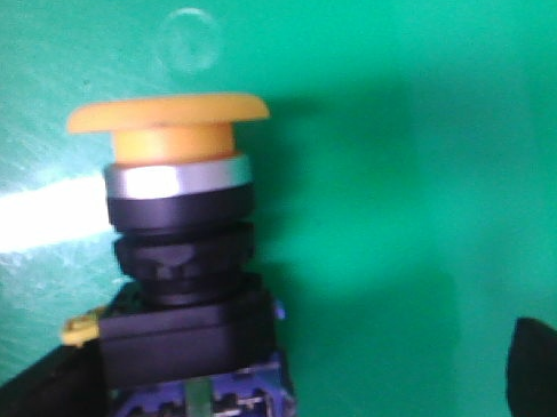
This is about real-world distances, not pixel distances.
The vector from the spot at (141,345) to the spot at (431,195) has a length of 8 cm.
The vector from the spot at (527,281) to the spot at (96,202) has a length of 11 cm.
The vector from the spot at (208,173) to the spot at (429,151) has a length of 6 cm.
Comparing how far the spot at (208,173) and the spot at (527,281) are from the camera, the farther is the spot at (527,281).
